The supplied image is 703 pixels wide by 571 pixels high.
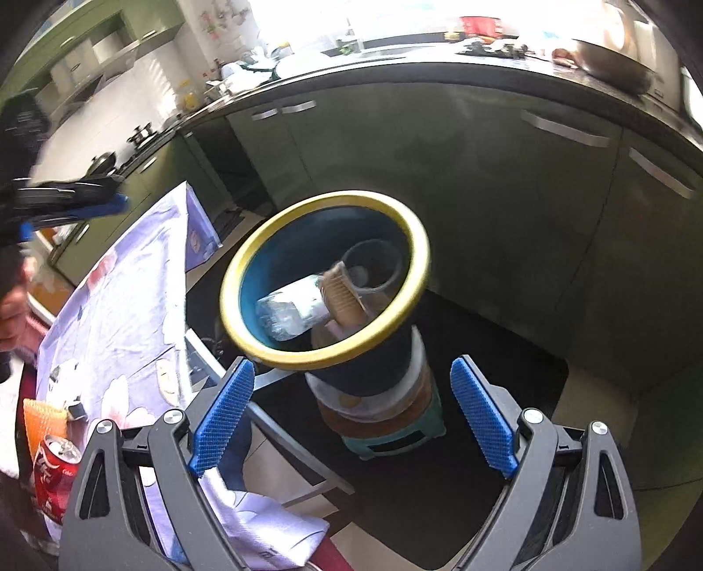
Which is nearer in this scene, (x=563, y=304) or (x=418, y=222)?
(x=418, y=222)

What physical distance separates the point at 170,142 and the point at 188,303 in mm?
1096

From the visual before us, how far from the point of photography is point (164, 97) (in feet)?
4.559

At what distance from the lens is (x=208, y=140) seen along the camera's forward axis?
113.9cm

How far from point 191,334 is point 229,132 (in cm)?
93.3

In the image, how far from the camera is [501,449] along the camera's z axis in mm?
62

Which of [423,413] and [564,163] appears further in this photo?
[423,413]

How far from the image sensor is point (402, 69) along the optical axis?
1.139ft

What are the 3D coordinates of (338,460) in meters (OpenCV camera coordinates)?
(-0.033, 0.521, 0.714)

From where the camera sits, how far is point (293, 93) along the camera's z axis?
55.3 cm

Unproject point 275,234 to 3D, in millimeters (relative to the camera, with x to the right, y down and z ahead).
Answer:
(-100, -75, 351)

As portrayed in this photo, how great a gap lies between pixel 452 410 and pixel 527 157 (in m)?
0.684

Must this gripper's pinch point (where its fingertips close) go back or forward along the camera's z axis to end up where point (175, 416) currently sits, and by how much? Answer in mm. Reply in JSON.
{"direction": "back", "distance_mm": 63}

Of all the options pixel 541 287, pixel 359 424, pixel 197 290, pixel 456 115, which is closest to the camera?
pixel 456 115

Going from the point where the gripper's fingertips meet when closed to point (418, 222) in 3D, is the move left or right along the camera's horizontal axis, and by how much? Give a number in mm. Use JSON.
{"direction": "right", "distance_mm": 71}

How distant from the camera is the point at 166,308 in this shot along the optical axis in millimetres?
234

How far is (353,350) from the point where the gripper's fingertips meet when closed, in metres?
0.083

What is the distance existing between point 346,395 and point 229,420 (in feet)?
1.241

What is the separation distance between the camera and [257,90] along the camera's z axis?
661 millimetres

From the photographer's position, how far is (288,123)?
0.674 metres

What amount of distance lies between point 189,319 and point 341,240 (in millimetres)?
1297

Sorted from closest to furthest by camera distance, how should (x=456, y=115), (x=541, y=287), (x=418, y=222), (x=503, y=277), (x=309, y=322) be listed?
(x=418, y=222), (x=309, y=322), (x=456, y=115), (x=541, y=287), (x=503, y=277)

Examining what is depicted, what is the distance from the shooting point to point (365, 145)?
0.573 meters

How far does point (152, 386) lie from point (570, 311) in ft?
2.528

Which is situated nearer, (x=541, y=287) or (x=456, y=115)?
(x=456, y=115)

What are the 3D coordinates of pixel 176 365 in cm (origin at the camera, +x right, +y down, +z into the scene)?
(-14.5, 6.3, 18.7)

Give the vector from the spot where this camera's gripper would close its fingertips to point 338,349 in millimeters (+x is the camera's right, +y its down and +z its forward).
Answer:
(-10, 11, 83)
